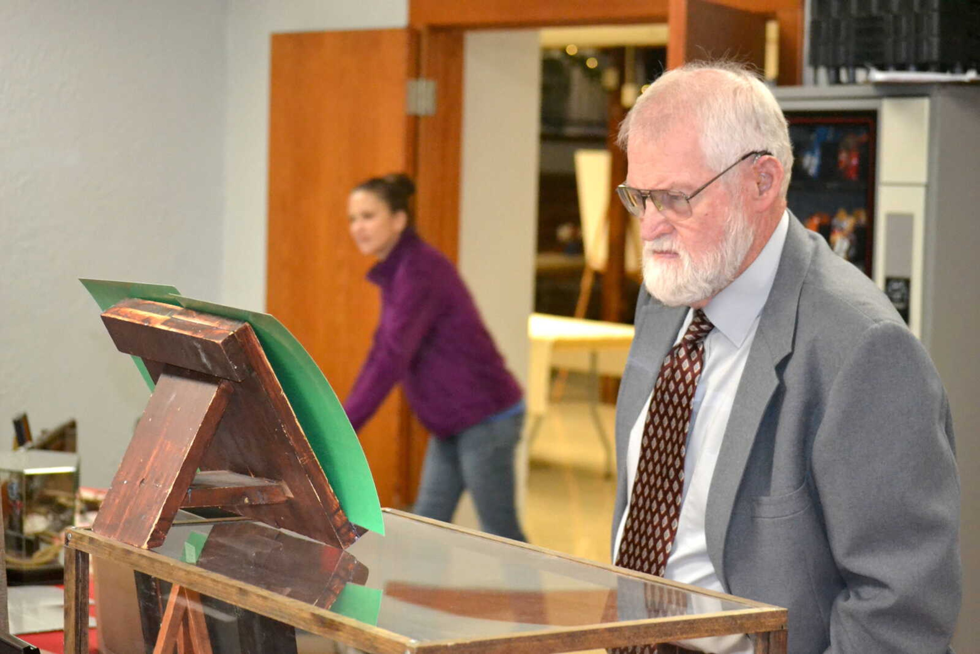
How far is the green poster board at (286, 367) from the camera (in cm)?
327.2
